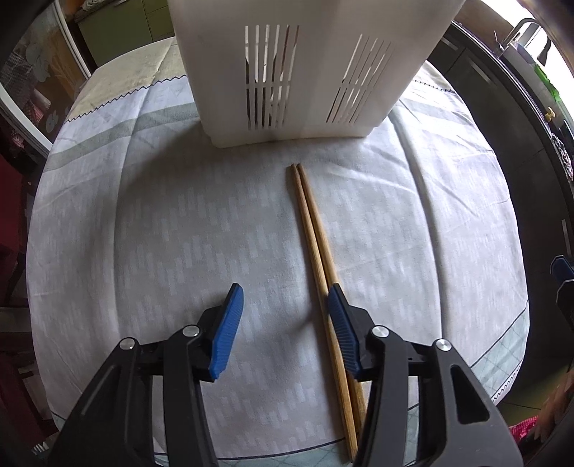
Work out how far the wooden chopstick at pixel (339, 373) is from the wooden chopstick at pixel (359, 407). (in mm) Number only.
36
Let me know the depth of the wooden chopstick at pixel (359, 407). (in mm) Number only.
112
